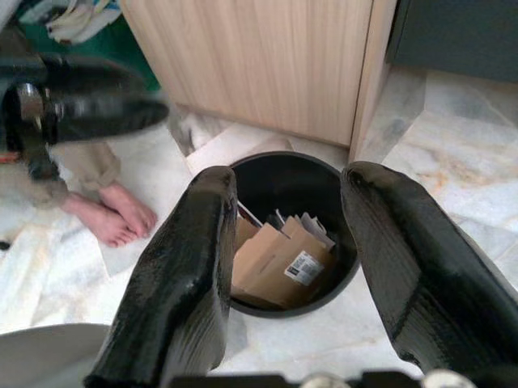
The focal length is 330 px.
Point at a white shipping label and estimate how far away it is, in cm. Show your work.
Location: (304, 268)
Edges: (295, 279), (313, 258)
Span in pixels = sqrt((313 - 295)^2 + (279 - 258)^2) = 28 px
Real span: about 4.8 cm
Distance from the camera = focal length * real span / span in pixels = 330 * 4.8 / 28 = 56.6 cm
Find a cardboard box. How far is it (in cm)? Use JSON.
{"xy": [281, 268], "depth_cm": 53.0}
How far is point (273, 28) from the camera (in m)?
0.618
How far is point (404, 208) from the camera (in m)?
0.066
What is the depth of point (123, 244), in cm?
87.3
